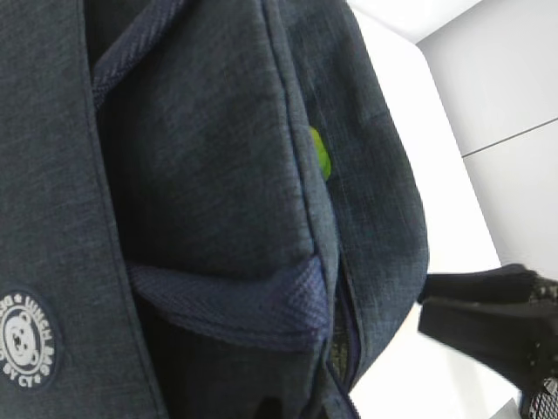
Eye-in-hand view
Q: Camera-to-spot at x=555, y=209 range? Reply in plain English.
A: Close to 632 millimetres.
